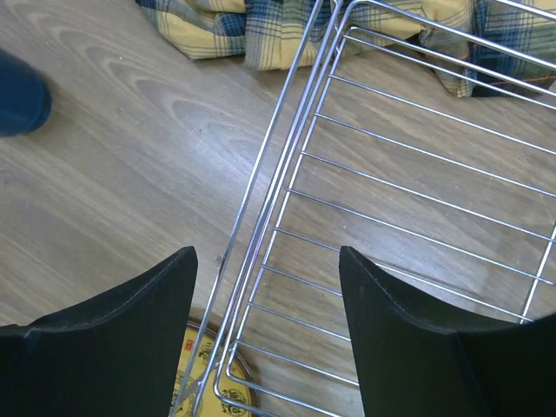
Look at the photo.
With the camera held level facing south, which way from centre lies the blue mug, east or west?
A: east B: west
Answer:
A
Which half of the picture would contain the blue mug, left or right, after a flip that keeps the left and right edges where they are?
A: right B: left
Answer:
B
